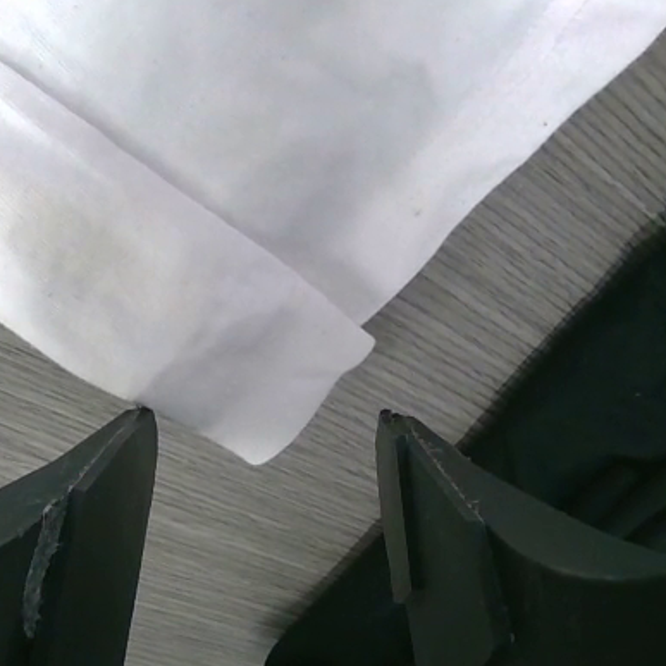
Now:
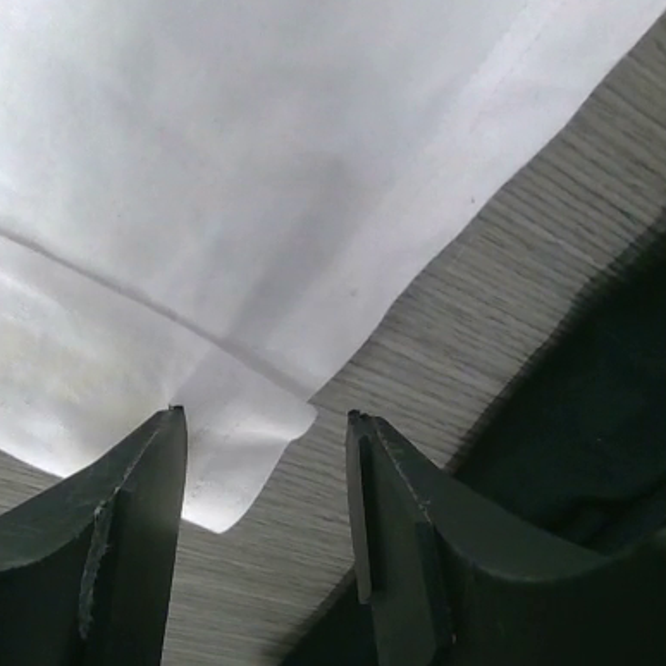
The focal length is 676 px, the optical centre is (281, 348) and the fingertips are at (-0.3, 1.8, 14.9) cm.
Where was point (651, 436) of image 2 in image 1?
out of view
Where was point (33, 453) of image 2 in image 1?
[75, 356]
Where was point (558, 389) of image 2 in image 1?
[601, 339]
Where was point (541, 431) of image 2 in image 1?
[580, 382]
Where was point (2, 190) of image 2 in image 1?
[77, 63]
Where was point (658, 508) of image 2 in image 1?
out of view
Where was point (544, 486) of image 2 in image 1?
[578, 442]
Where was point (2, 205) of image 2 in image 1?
[75, 81]
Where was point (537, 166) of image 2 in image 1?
[605, 99]
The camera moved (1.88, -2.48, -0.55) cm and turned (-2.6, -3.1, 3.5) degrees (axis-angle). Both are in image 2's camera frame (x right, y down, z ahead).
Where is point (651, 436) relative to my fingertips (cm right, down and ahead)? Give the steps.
Same point in image 1: out of view, so can't triangulate
Depth by eye ≈ 16.5 cm
Right of the camera = (x - centre x) · depth / focal length = (651 - 281) · 16.5 / 676 = 9.0 cm
Down from the camera = (y - centre y) · depth / focal length = (436 - 348) · 16.5 / 676 = 2.1 cm
From the fingertips = (right, down, depth) - fingertips = (9.0, 2.1, 16.5) - (-0.3, 1.8, 14.9) = (9.3, 0.3, 1.6) cm
Would closing now pinch that exact spot? no
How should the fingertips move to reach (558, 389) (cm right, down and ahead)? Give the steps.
Same point in image 1: (601, 339)
Lens distortion: small
With the camera's turn undone = (601, 339) rotated by (2.6, 3.1, -3.5) degrees = (646, 286)
Parallax in y = 286 - 389 = -103 px
Pixels from centre = 286 - 348 = -62 px
Depth = (focal length · move down - pixels from centre · move ahead) / parallax = (676 · (-2.48) - (-62) · (-0.55)) / (-103) = (-1676.48 - 34.1) / (-103) = -1710.58 / (-103) = 16.6 cm
Right of the camera = (x - centre x) · depth / focal length = (558 - 281) · 16.6 / 676 = 6.8 cm
Down from the camera = (y - centre y) · depth / focal length = (389 - 348) · 16.6 / 676 = 1.0 cm
From the fingertips = (right, down, depth) - fingertips = (6.8, 1.0, 16.6) - (-0.3, 1.8, 14.9) = (7.1, -0.8, 1.7) cm
Would closing now pinch that exact spot? no
